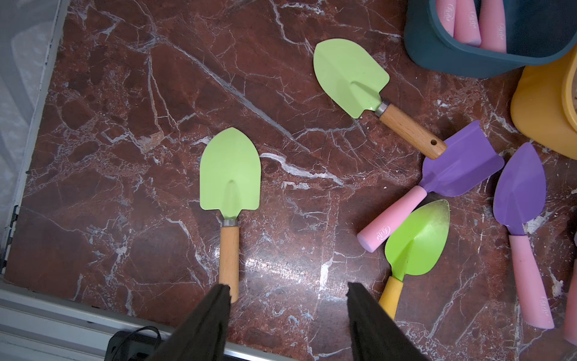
Compared with the wooden handle at (397, 121), which side is the green shovel at (229, 161) on in the image, left or right? Format: JSON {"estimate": "left"}
Which is farther from the tips of the gripper's fingers, the pink handle at (391, 218) or the pointed purple shovel at (521, 187)? Format: JSON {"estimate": "pointed purple shovel"}
Based on this camera view, which vertical direction (up or down) moves the gripper toward the wooden handle at (397, 121)? Format: JSON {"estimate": "up"}
To drag the pink handle at (391, 218) across to the green shovel at (229, 161), does it go up or down in the image? Format: JSON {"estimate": "up"}
